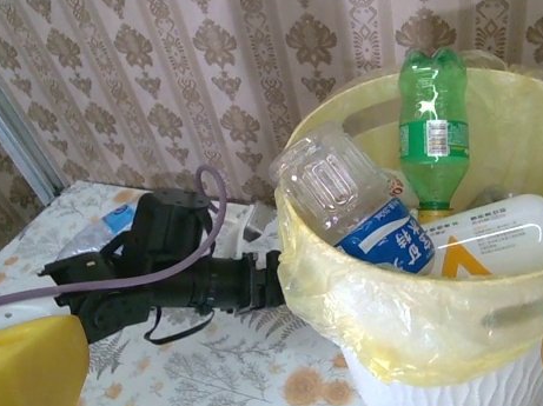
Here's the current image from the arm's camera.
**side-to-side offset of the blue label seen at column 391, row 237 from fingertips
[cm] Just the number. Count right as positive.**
+5.4

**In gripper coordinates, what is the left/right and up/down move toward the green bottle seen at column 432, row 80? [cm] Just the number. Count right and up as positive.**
[+11.0, -3.6]

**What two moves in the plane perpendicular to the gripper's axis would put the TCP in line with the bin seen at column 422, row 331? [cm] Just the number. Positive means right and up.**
[+6.7, -13.6]

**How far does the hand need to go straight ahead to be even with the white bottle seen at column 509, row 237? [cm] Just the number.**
20.3

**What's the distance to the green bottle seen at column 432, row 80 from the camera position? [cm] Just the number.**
40.4

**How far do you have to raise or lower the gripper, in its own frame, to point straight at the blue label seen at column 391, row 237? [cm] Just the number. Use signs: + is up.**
-10.1

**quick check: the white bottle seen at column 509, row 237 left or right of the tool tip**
right

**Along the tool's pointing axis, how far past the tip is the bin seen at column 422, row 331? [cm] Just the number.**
13.4

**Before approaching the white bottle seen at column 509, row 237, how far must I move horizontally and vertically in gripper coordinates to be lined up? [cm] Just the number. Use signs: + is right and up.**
[+14.3, -11.7]

